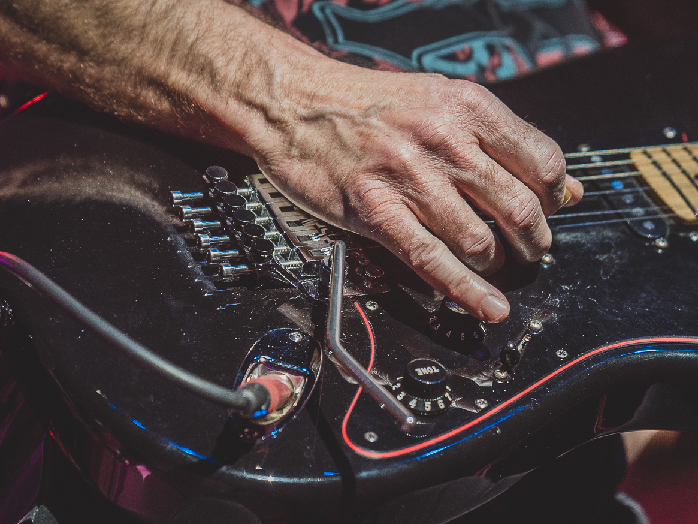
Input: how wide is the tone knob at (424, 387), more than 10 mm?
Output: yes
